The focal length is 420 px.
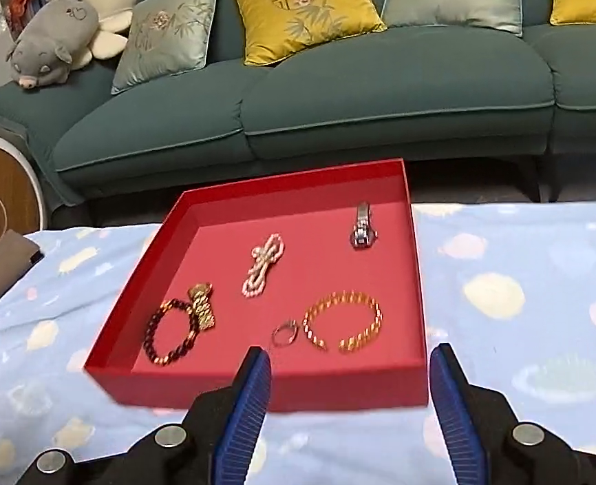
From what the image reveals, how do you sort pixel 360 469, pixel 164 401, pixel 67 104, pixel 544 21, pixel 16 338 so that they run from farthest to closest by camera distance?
pixel 67 104 → pixel 544 21 → pixel 16 338 → pixel 164 401 → pixel 360 469

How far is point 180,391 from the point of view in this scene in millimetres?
265

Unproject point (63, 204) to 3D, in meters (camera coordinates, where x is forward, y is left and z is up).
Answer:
(1.362, 0.852, 0.135)

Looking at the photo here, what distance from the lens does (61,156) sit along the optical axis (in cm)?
118.5

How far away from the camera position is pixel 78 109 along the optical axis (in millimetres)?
1285

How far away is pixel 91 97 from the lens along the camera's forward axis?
133.6cm

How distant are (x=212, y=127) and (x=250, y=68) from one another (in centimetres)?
25.9

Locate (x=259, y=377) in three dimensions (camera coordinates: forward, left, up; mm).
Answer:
(106, 11, -35)

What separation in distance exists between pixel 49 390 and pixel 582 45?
1146 mm

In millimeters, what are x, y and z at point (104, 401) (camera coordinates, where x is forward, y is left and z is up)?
(310, 165, -131)

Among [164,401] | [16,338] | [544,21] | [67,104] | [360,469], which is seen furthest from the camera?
[67,104]

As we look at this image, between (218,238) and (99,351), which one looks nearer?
(99,351)

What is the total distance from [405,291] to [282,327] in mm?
101

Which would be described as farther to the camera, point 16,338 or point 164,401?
point 16,338

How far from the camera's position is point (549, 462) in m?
0.059

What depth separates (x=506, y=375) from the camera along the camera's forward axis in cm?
24.2

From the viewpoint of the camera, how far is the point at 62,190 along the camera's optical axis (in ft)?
4.176

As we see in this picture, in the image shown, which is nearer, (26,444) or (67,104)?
(26,444)

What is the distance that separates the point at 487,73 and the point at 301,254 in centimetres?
64.9

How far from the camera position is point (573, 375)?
222mm

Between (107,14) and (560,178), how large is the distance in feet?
5.872

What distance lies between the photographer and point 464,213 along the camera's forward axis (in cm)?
38.1

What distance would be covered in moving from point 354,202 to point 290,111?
1.801 ft
